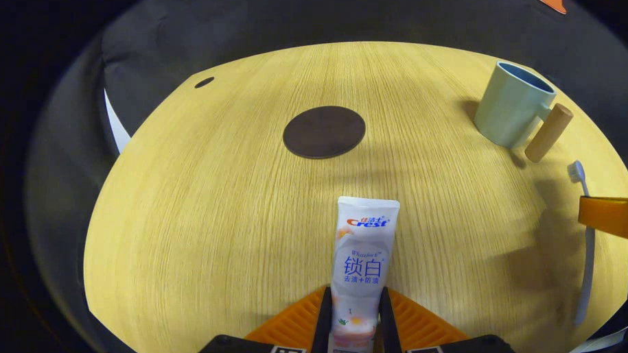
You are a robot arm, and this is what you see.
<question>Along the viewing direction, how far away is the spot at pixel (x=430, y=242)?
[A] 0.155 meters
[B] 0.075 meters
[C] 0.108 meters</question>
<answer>A</answer>
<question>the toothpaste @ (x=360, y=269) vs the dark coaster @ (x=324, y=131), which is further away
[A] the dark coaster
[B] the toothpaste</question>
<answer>A</answer>
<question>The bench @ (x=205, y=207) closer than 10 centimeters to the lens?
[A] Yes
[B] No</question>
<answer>B</answer>
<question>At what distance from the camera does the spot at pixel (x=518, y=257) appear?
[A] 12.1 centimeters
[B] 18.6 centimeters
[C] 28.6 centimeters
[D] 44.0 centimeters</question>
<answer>A</answer>
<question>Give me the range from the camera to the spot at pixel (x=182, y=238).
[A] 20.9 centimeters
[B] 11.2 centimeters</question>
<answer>A</answer>
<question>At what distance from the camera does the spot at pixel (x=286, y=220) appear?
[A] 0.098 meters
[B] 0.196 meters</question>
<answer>B</answer>
